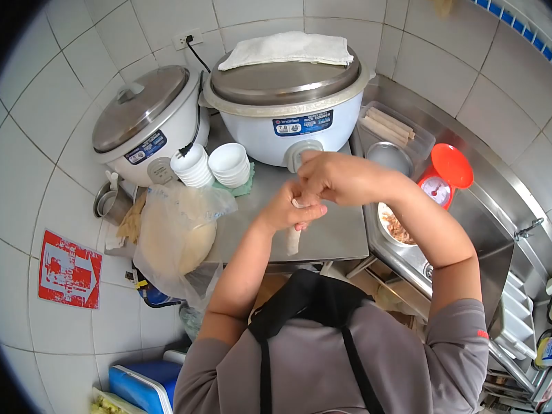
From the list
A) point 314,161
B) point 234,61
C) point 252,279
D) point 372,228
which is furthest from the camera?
point 372,228

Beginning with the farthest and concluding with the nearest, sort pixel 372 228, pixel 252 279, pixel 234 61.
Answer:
1. pixel 372 228
2. pixel 234 61
3. pixel 252 279

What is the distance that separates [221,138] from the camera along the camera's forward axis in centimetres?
86.3

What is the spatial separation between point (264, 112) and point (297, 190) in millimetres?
205

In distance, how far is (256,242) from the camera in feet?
1.079

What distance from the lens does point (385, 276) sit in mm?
1203

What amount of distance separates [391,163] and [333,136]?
24.6cm

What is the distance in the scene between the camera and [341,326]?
0.244m

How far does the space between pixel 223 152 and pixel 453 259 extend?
1.911 ft

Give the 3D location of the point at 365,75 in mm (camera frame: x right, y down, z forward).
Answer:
(210, -326, 413)

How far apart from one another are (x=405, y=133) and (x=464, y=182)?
319mm

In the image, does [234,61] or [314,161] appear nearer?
[314,161]

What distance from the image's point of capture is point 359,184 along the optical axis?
21.7cm

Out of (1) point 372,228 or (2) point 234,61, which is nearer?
(2) point 234,61

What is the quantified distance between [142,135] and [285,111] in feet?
1.286

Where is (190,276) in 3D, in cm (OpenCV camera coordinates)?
(-25.7, 20.2, 56.6)

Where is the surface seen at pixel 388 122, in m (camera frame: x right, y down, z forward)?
(0.438, -0.339, 0.704)

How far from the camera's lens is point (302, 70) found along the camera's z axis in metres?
0.404

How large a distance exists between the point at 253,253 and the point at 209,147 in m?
0.612

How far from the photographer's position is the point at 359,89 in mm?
394

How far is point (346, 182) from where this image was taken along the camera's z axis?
21.9 centimetres

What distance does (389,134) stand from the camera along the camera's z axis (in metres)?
0.695
